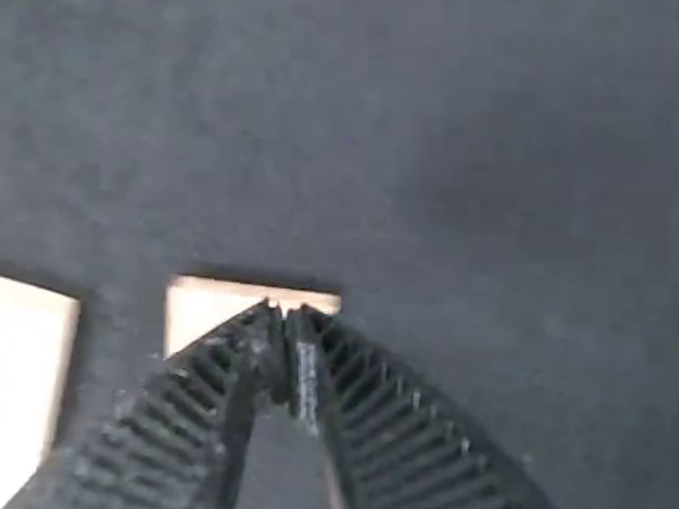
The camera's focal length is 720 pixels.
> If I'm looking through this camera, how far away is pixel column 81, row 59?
Around 5.8 in.
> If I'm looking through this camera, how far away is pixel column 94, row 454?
Around 3.6 in.
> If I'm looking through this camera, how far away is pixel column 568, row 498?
Around 7.2 in.
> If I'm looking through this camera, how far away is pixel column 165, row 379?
Around 4.1 in.
